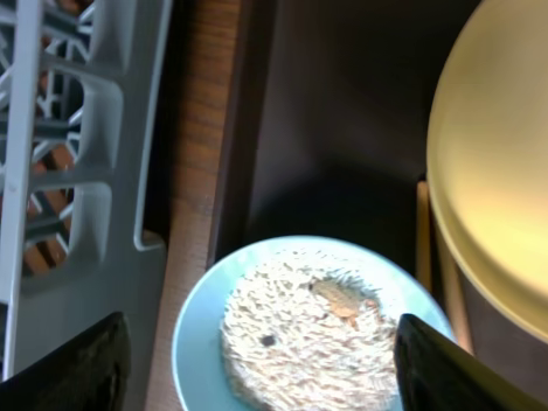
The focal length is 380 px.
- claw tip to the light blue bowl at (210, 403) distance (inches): 4.3
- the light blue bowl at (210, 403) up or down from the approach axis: down
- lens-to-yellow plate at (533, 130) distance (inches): 6.6
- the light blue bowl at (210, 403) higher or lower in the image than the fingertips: lower
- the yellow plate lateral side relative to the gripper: right
